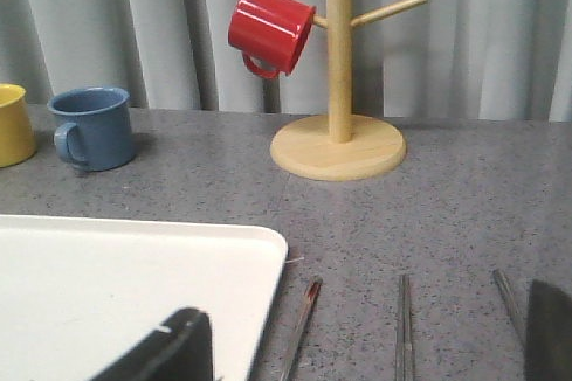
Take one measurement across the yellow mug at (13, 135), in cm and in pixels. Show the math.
Actual size ≈ 8.4 cm
Edge pixels: (13, 84), (13, 164)
Size in pixels = 164 - 84 = 80 px
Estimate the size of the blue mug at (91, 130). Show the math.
Actual size ≈ 9.1 cm
Edge pixels: (86, 87), (97, 170)
Size in pixels = √((97 - 86)² + (170 - 87)²) = 84 px
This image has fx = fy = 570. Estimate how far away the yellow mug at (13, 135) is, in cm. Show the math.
Distance from the camera = focal length × actual size / size in pixels = 570 × 8.4 / 80 = 59.9 cm
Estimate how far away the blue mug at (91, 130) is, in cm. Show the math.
Distance from the camera = focal length × actual size / size in pixels = 570 × 9.1 / 84 = 61.8 cm
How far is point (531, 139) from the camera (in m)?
0.66
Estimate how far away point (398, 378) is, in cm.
36.0
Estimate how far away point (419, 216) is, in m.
0.52
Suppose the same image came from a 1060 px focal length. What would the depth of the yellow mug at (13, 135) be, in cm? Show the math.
Distance from the camera = focal length × actual size / size in pixels = 1060 × 8.4 / 80 = 111.3 cm
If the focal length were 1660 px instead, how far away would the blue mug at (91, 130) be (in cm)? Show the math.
Distance from the camera = focal length × actual size / size in pixels = 1660 × 9.1 / 84 = 179.8 cm
